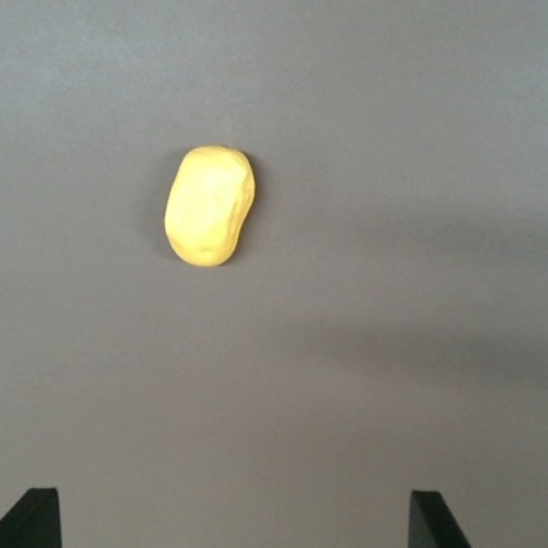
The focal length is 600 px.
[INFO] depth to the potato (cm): 44
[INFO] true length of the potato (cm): 9
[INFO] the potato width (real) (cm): 6
